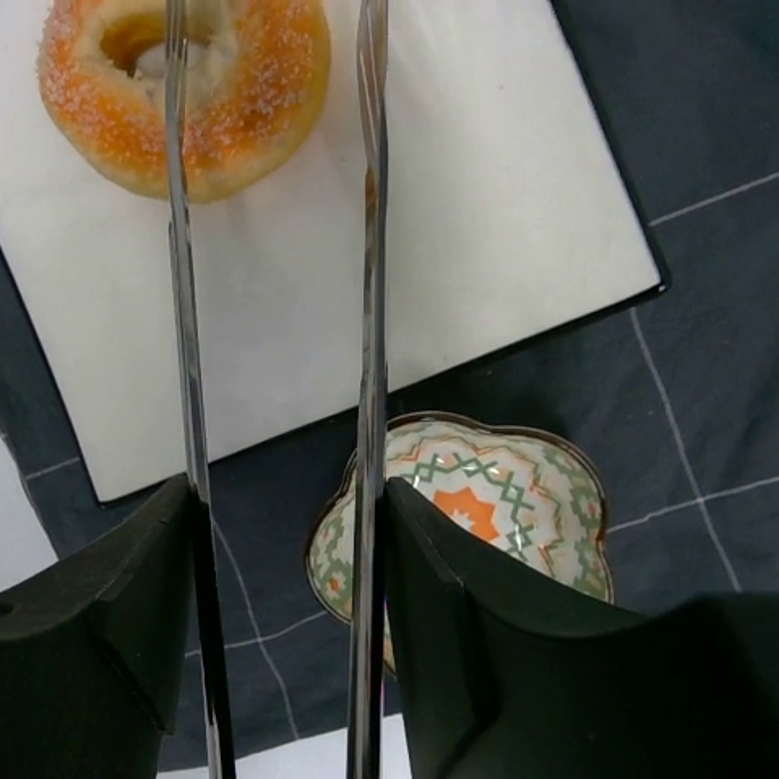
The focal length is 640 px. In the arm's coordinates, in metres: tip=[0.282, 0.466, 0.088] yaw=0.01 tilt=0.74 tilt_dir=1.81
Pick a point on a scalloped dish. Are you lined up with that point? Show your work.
Scalloped dish: pixel (554, 482)
Going straight down, the gripper lands at: (341, 422)
Offset right in the picture ~ 0.074 m
Offset up in the picture ~ -0.018 m
Picture right, in the arm's axes = (cos(yaw), sin(yaw)) = (cos(0.01), sin(0.01)) = (1.000, 0.010)
Picture up, in the arm's axes = (-sin(yaw), cos(yaw)) = (-0.010, 1.000)
Move = offset right * picture right + offset up * picture up = 0.074 * (1.000, 0.010) + (-0.018) * (-0.010, 1.000) = (0.074, -0.017) m
Goal = tip + move = (0.282, 0.466) + (0.074, -0.017) = (0.356, 0.449) m
Length of the move = sqrt(0.074**2 + (-0.017)**2) = 0.076 m
Lined up (within 0.02 m)? 0.076 >= 0.02, so no
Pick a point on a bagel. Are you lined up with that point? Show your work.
Bagel: pixel (262, 52)
Going straight down, the gripper lands at: (341, 422)
Offset right in the picture ~ -0.020 m
Offset up in the picture ~ 0.118 m
Picture right, in the arm's axes = (cos(yaw), sin(yaw)) = (cos(0.01), sin(0.01)) = (1.000, 0.010)
Picture up, in the arm's axes = (-sin(yaw), cos(yaw)) = (-0.010, 1.000)
Move = offset right * picture right + offset up * picture up = -0.020 * (1.000, 0.010) + 0.118 * (-0.010, 1.000) = (-0.021, 0.118) m
Goal = tip + move = (0.282, 0.466) + (-0.021, 0.118) = (0.261, 0.584) m
Length of the move = sqrt((-0.021)**2 + 0.118**2) = 0.120 m
Lined up (within 0.02 m)? 0.120 >= 0.02, so no
